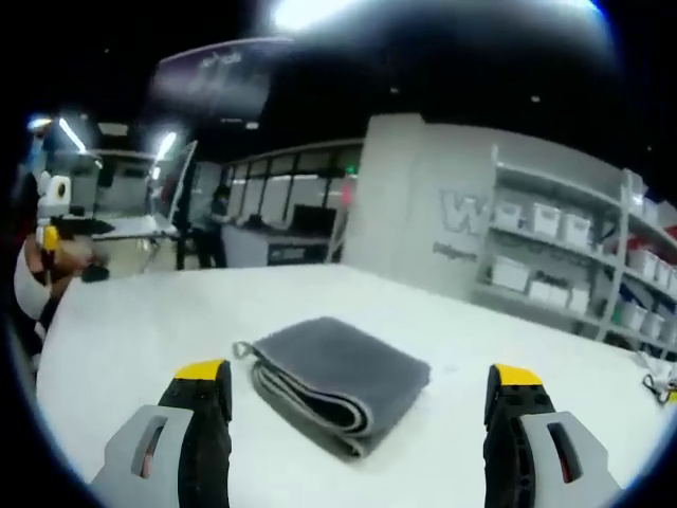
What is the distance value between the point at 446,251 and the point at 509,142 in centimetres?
162.8

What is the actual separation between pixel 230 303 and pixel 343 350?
325 mm

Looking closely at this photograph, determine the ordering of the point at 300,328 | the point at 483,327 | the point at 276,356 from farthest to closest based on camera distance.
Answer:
the point at 483,327 > the point at 300,328 > the point at 276,356

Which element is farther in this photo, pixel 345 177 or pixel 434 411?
pixel 345 177

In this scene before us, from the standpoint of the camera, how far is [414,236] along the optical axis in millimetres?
2544

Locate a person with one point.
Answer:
[218,228]

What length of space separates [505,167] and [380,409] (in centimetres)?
219.2

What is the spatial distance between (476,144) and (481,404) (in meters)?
2.799

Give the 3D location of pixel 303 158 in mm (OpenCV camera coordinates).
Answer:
(-917, -1969, 3819)

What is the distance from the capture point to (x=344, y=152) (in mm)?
3583

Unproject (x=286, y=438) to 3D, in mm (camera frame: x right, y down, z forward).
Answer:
(-66, 175, 166)

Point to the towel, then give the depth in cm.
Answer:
(336, 380), 21.1 cm

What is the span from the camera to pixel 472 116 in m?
2.035

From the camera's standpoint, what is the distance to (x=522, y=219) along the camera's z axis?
1.511 metres

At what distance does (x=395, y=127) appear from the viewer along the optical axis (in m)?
2.520

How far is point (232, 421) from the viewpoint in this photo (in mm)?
165

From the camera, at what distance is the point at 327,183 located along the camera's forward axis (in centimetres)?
376.5

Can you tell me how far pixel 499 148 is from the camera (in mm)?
1984

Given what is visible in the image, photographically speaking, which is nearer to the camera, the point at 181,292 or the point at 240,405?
the point at 240,405
